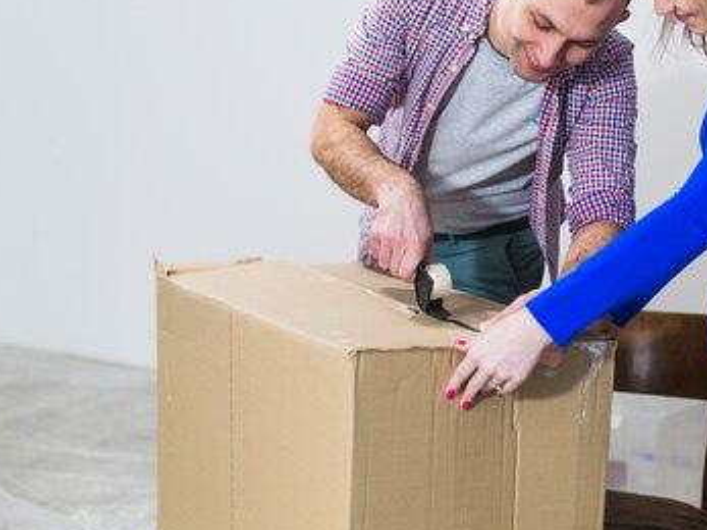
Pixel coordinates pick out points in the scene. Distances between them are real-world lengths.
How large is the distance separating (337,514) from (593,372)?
293 millimetres

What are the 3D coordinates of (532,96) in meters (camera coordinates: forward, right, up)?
(1.80, 0.26, 0.24)

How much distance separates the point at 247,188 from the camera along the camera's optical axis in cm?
411

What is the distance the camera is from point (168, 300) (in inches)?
61.1

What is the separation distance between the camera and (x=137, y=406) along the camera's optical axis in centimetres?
390

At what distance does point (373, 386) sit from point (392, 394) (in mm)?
25

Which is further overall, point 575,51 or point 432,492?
point 575,51

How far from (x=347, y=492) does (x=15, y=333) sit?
3.81 meters

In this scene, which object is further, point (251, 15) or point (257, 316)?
point (251, 15)

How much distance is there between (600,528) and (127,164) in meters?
3.32

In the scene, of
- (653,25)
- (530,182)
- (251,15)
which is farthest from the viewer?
(251,15)

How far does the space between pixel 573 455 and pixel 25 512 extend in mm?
2013

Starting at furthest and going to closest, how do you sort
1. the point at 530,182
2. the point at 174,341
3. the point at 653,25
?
the point at 653,25
the point at 530,182
the point at 174,341

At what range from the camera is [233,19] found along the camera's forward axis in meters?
4.06

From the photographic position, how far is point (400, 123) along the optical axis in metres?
1.91

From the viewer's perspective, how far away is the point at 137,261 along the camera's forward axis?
4.40m

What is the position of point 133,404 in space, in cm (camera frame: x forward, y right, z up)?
(392, -69, -44)

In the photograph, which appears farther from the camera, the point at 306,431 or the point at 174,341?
the point at 174,341

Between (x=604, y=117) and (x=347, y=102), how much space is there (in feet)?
1.21

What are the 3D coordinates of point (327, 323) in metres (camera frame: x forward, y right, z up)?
(1.25, -0.03, -0.06)

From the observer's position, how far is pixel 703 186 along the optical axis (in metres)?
1.16

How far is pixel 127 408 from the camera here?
3878 millimetres

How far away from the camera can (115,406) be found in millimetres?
3901
